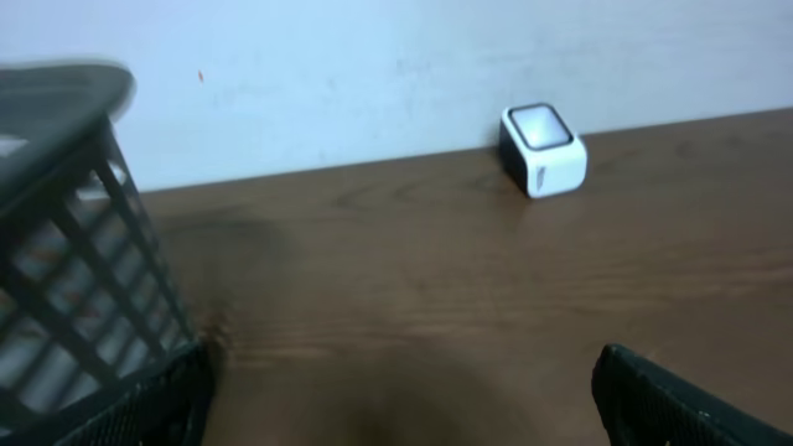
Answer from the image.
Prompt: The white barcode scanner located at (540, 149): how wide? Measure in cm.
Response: 11.1

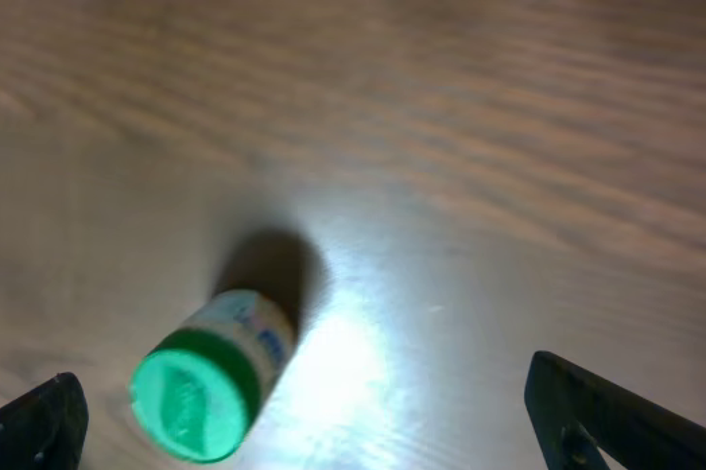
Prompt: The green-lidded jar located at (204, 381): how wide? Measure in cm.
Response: 5.8

